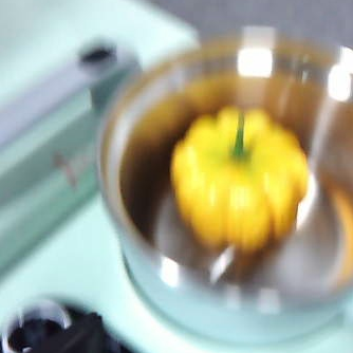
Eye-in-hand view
- Measure how far the pumpkin at (238, 178) is from the gripper's fingertips. Use meters. Format: JSON
- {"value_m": 0.139}
- What is the separation between the fingertips and the small steamer at (241, 318)? Use meters. Format: JSON
- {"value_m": 0.081}
